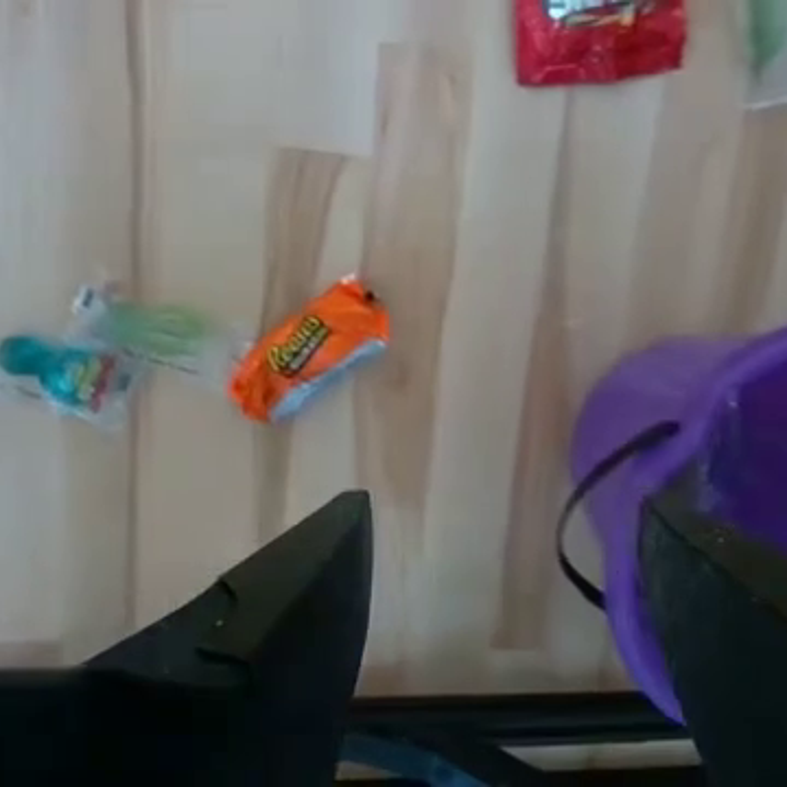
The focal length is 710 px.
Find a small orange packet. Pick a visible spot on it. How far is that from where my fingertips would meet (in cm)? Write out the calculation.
Where the fingertips would meet: at (509, 523), depth ≈ 11.0 cm
Small orange packet: at (333, 337), depth ≈ 31.9 cm
Forward = object depth − fingertip depth = 31.9 − 11.0 = 20.9 cm
Right of the fingertips ≈ -6.0 cm
Down from the fingertips ≈ -4.7 cm
Straight-line distance = √(forward² + right² + down²) = √(20.9² + (-6.0)² + (-4.7)²) = 22.2 cm
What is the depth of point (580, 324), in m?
0.355
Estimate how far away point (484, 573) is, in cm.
38.2
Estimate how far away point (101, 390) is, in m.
0.318
